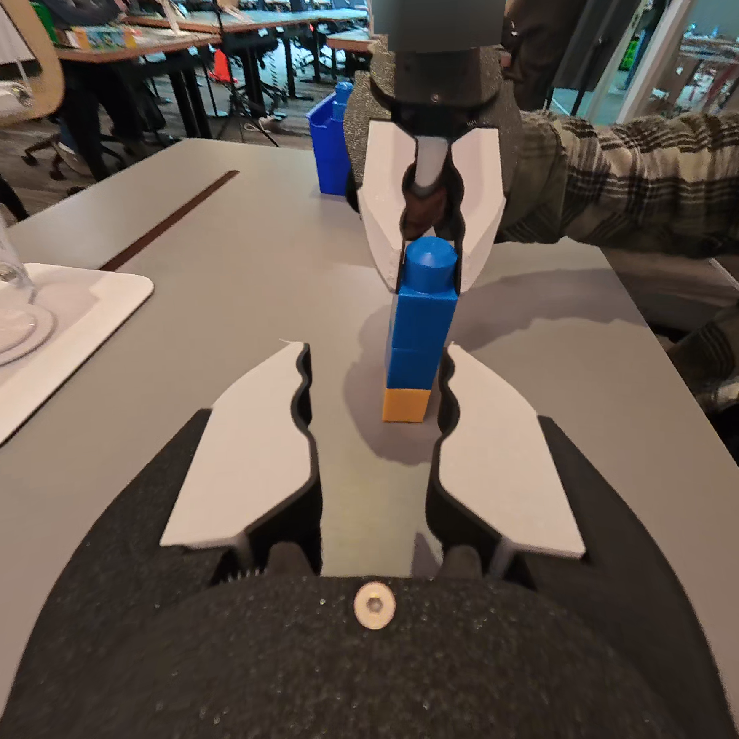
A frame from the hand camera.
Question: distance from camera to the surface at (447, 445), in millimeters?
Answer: 81 mm

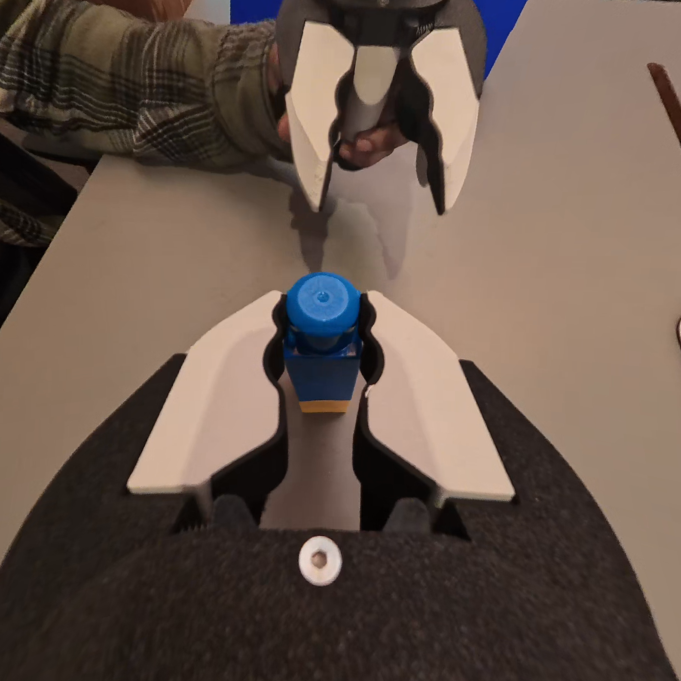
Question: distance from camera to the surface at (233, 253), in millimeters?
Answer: 288 mm

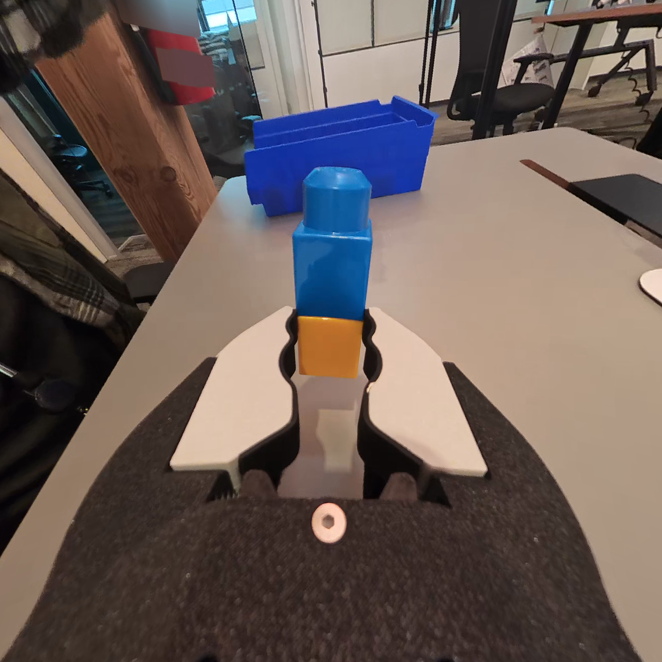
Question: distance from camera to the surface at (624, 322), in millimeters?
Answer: 239 mm

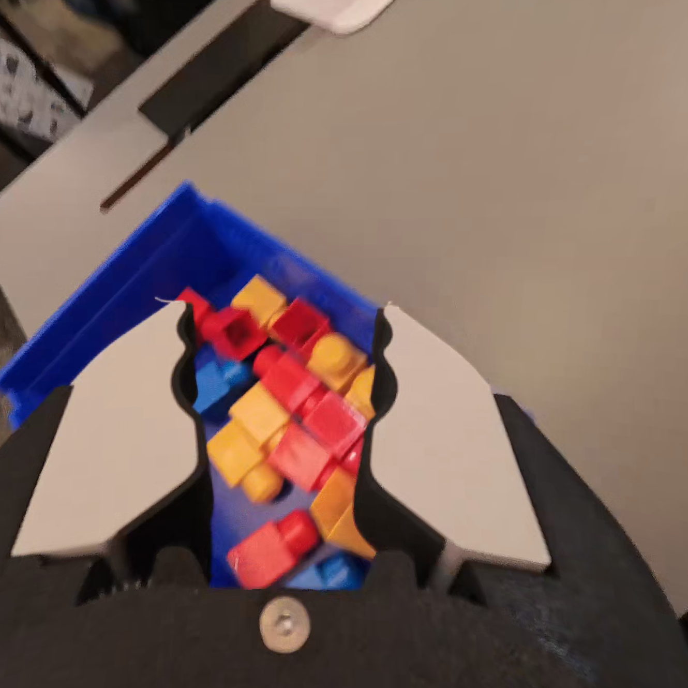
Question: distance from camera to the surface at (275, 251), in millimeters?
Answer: 275 mm

